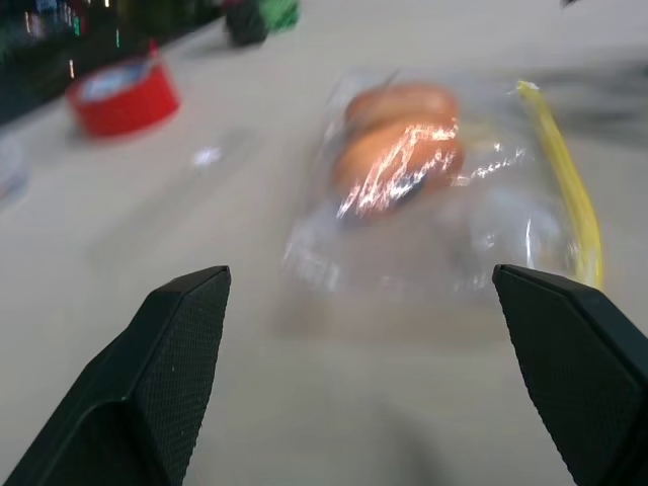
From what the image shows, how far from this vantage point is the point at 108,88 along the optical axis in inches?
15.56

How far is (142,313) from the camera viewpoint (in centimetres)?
6.9

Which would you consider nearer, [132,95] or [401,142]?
[401,142]

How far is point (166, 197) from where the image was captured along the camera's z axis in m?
0.280

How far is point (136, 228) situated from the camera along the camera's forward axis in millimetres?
260

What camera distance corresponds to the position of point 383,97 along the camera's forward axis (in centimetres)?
24.3

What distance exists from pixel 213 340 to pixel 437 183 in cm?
15.0

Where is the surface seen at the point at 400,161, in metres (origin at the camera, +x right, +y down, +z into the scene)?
(0.039, -0.045, 0.206)

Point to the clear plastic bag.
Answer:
(435,204)

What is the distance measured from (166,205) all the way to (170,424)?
0.232 meters

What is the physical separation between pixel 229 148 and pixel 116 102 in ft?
0.500

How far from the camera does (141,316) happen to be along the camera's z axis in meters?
0.068

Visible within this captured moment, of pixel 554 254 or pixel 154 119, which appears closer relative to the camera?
pixel 554 254

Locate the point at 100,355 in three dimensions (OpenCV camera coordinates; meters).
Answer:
(-0.035, 0.017, 0.062)

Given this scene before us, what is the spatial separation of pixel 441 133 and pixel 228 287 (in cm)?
15.9

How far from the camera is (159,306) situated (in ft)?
0.233

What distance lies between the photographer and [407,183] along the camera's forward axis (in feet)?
0.661

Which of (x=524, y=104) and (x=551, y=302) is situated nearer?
(x=551, y=302)
